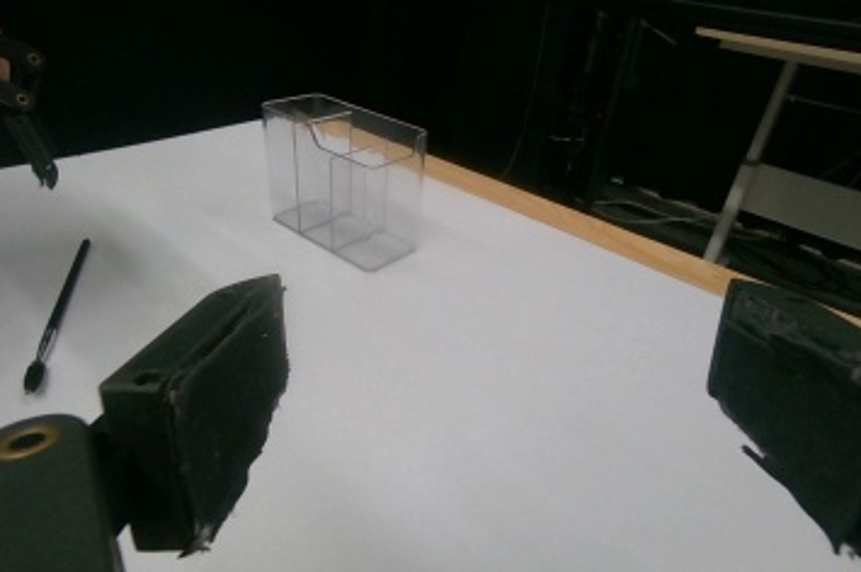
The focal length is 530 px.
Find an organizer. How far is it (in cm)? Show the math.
Pixel: (340, 129)
Edge pixels: (334, 250), (346, 103)
Apparent size = √((346 − 334)² + (250 − 103)²) = 147 px
Actual size ≈ 12.4 cm
Distance = focal length × actual size ÷ apparent size = 530 × 12.4 ÷ 147 = 44.7 cm
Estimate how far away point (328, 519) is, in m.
0.237
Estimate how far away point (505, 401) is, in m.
0.307
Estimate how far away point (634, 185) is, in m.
2.135
